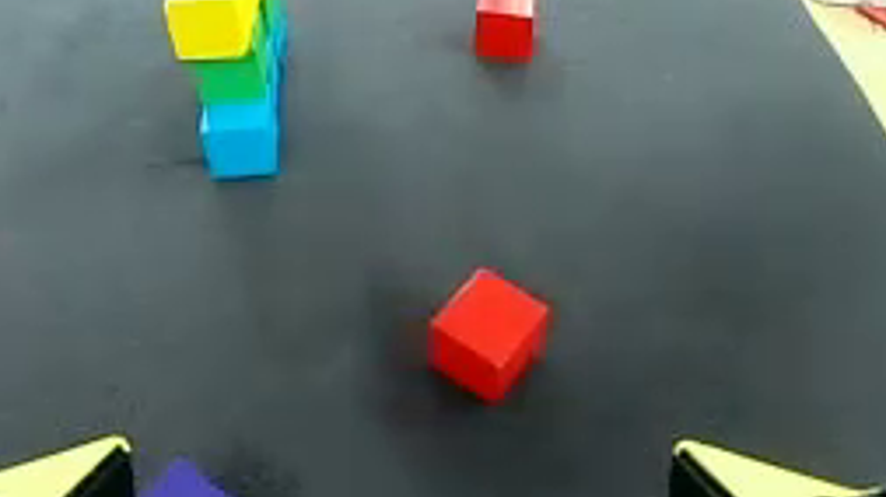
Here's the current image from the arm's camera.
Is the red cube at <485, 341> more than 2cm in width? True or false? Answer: True
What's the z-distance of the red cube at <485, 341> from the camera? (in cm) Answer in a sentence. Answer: From the lens, the red cube at <485, 341> is about 25cm away.
